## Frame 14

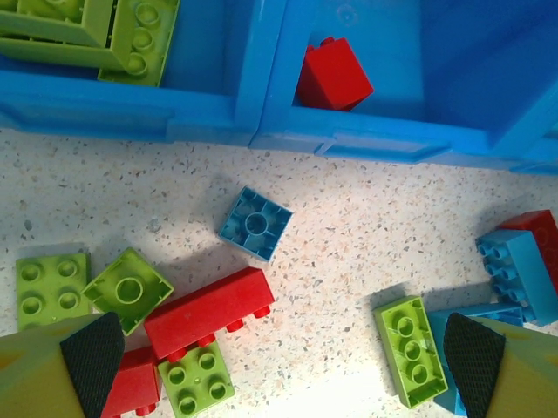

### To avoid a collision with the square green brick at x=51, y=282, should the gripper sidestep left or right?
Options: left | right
right

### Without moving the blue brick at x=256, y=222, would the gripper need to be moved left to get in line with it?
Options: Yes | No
Yes

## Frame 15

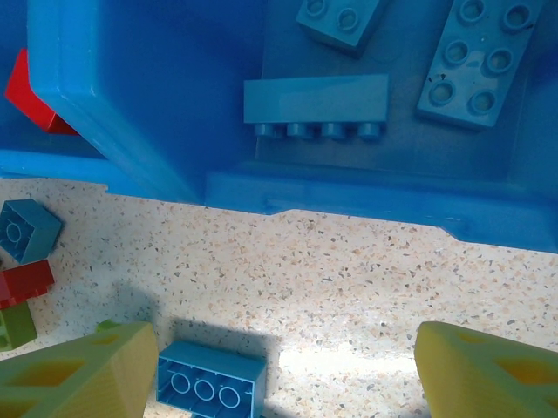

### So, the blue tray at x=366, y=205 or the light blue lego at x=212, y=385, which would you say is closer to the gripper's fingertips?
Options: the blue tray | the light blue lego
the blue tray

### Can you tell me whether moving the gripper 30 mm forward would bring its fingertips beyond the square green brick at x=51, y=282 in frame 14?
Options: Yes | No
No

